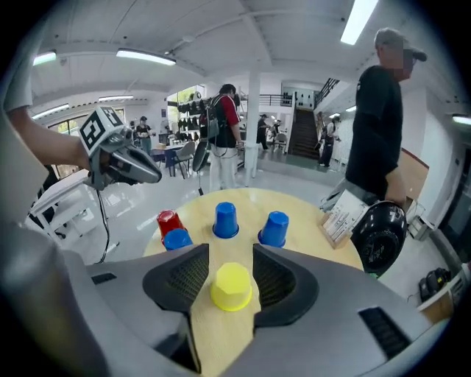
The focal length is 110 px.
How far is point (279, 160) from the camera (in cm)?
303.3
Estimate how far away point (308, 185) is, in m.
2.315
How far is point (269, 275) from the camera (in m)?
0.081
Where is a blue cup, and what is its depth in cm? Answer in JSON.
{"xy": [224, 228], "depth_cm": 26.9}
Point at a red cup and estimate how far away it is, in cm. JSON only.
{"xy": [169, 222], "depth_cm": 22.8}
